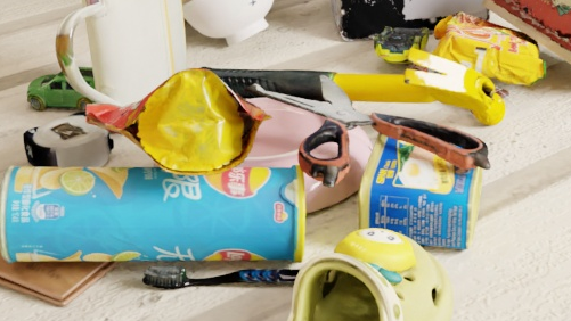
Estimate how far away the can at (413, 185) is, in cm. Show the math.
Opposite edges: (361, 180), (477, 215)
Actual size across the line of sight ≈ 9.2 cm
Size in the image = √((477 - 361)² + (215 - 180)²) = 121 px
Focal length ≈ 1050 px
Depth = focal length · actual size / size in the image = 1050 · 9.2 / 121 = 79.8 cm
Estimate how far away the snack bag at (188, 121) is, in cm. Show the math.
Opposite edges: (86, 116), (267, 116)
Actual size across the line of sight ≈ 13.8 cm
Size in the image = 267 - 86 = 181 px
Depth = focal length · actual size / size in the image = 1050 · 13.8 / 181 = 80.1 cm
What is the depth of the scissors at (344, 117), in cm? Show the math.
Opposite edges: (249, 87), (489, 166)
Actual size across the line of sight ≈ 19.5 cm
Size in the image = √((489 - 249)² + (166 - 87)²) = 253 px
Depth = focal length · actual size / size in the image = 1050 · 19.5 / 253 = 80.9 cm
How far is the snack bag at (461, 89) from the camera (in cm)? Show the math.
Opposite edges: (405, 70), (505, 107)
Actual size across the line of sight ≈ 10.3 cm
Size in the image = √((505 - 405)² + (107 - 70)²) = 107 px
Depth = focal length · actual size / size in the image = 1050 · 10.3 / 107 = 101.1 cm
